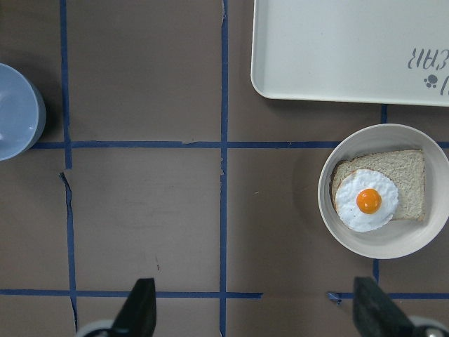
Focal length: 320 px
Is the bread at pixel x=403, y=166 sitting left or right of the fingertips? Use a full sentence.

To reach the bread at pixel x=403, y=166, the hand has to go right.

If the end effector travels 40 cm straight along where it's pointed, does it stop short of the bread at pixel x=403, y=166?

No

